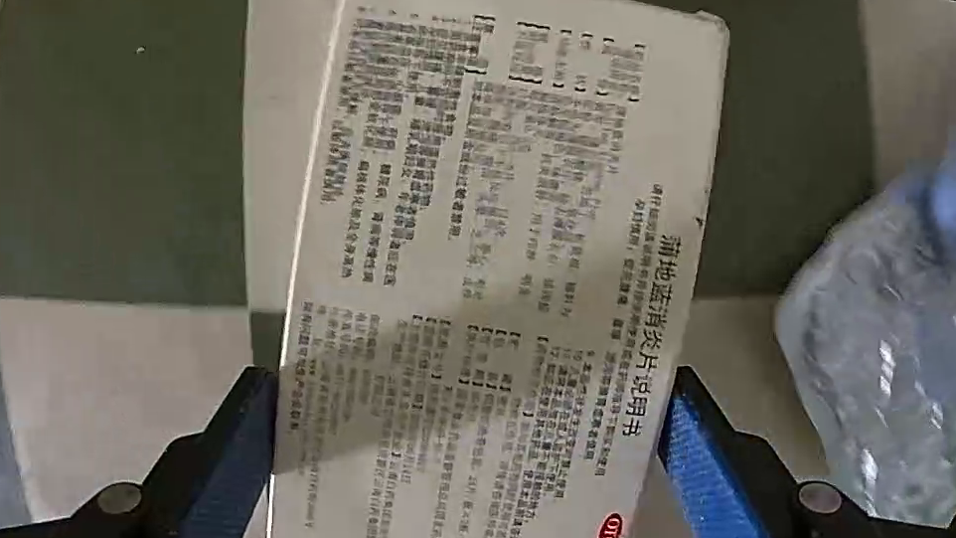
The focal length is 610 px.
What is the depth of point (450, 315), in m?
0.107
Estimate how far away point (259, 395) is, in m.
0.103
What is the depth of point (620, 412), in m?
0.106
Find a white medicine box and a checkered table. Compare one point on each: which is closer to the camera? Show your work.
White medicine box: pixel (491, 293), depth: about 10.7 cm
Checkered table: pixel (113, 154), depth: about 14.7 cm
Depths: 10.7 < 14.7
Answer: white medicine box
